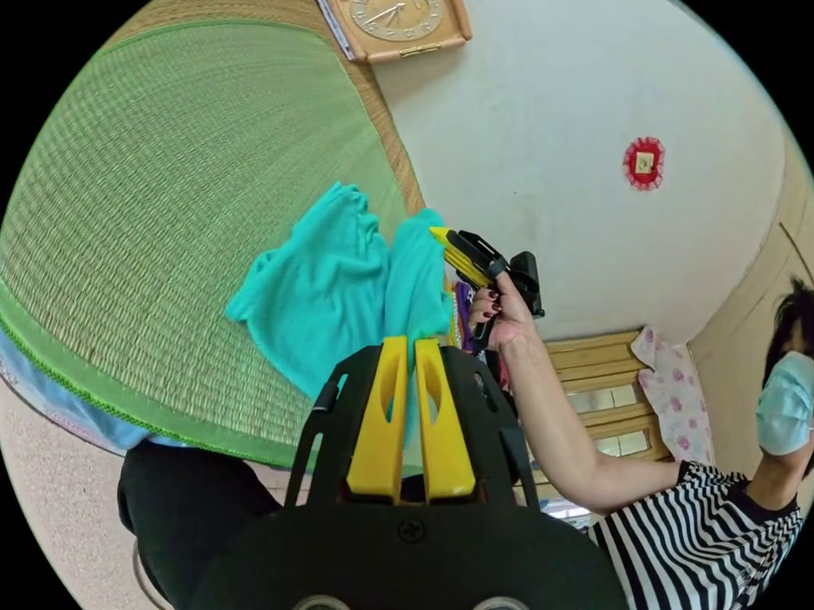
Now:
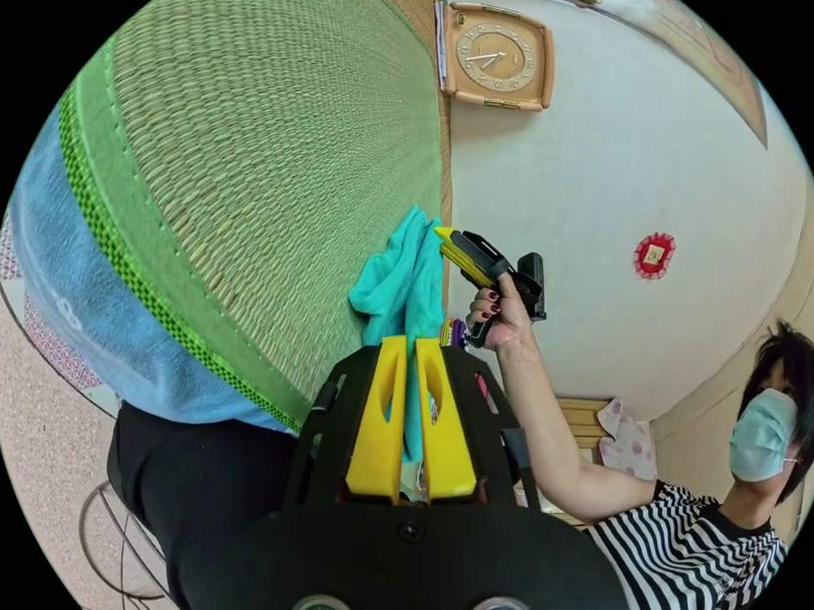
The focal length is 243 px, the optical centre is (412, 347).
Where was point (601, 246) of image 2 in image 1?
[583, 165]
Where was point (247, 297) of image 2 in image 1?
[105, 344]
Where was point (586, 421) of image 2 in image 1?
[620, 356]
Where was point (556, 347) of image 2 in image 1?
[570, 285]
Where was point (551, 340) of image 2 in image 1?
[560, 281]
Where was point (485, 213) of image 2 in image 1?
[449, 165]
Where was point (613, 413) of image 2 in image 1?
[647, 342]
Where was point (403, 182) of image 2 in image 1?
[302, 163]
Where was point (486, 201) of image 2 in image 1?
[445, 152]
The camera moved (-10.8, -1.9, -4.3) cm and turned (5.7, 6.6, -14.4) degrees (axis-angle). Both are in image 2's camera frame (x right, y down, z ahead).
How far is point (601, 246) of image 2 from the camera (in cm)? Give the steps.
Same point in image 1: (583, 165)
Lens distortion: too large to triangulate
Depth ≈ 92.6 cm
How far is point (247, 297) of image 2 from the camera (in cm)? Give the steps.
Same point in image 1: (105, 344)
Lens distortion: too large to triangulate
Depth ≈ 9.1 cm
